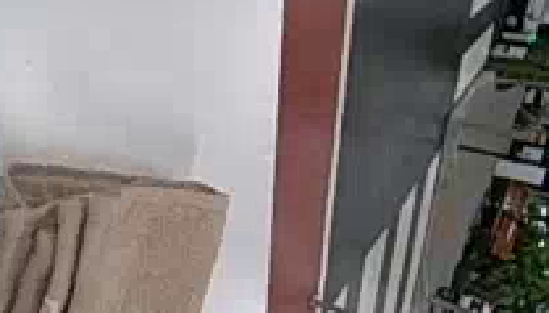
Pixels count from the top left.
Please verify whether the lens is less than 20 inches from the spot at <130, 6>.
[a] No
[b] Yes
[b] Yes
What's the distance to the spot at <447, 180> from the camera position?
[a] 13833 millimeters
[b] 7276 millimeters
[b] 7276 millimeters
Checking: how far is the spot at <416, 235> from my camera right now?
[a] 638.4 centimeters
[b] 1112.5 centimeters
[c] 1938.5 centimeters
[a] 638.4 centimeters
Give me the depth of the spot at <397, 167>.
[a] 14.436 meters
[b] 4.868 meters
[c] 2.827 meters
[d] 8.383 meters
[b] 4.868 meters
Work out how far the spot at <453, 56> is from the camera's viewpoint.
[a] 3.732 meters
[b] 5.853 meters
[b] 5.853 meters
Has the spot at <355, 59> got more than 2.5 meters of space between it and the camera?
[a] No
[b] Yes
[b] Yes
